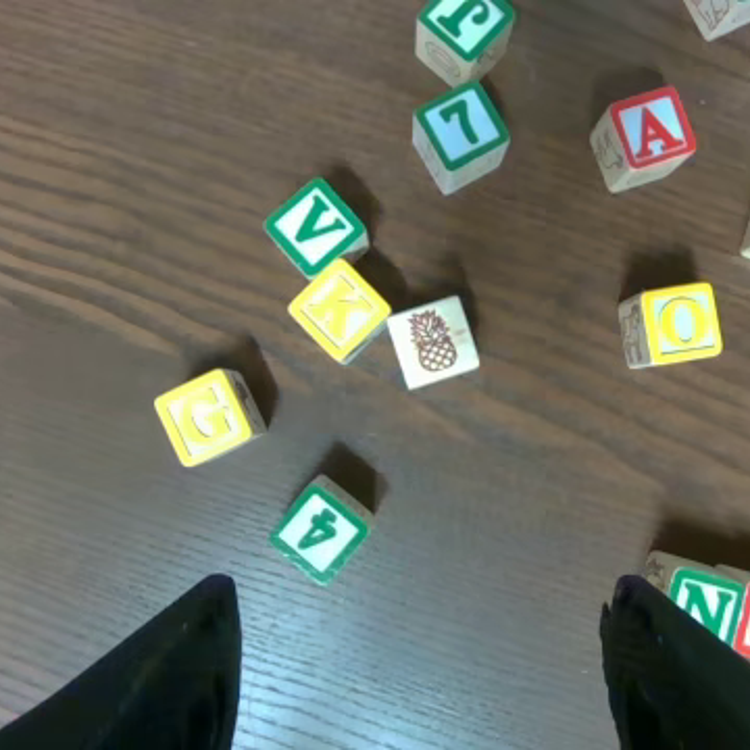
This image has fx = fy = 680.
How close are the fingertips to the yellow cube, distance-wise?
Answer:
188 mm
